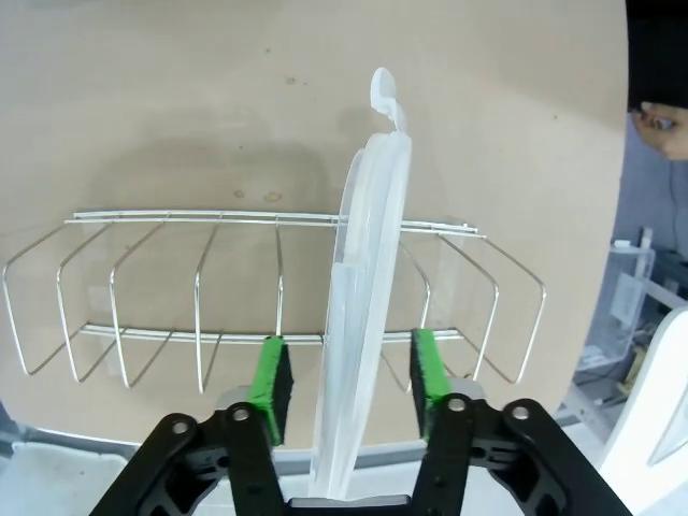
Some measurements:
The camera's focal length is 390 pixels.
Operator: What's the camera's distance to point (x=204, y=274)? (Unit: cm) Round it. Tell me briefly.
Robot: From the viewpoint of this photo, point (x=204, y=274) is 26 centimetres away.
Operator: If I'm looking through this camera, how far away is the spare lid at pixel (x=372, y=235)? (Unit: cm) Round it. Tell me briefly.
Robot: The spare lid at pixel (x=372, y=235) lies at roughly 10 centimetres from the camera.
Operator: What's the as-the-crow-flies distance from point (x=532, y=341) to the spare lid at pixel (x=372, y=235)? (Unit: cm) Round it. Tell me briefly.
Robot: The distance separating point (x=532, y=341) and the spare lid at pixel (x=372, y=235) is roughly 29 centimetres.
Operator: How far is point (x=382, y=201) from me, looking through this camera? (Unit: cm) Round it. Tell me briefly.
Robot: The distance between the lens and point (x=382, y=201) is 11 centimetres.
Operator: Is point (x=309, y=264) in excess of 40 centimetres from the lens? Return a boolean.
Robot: false
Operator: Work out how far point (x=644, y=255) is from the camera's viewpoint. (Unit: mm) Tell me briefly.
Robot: Looking through the camera, point (x=644, y=255) is about 1382 millimetres away.
